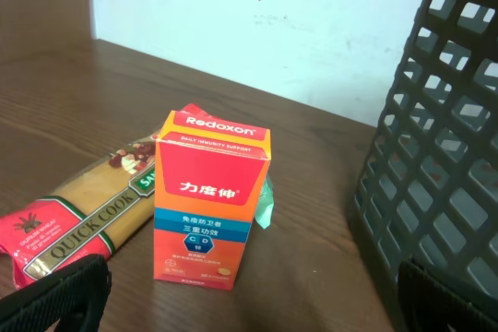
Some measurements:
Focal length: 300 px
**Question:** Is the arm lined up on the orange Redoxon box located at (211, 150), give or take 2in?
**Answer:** yes

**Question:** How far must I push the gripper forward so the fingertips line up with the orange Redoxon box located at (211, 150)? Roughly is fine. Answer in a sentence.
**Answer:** The fingertips would come level with the orange Redoxon box located at (211, 150) after a forward move of 9cm.

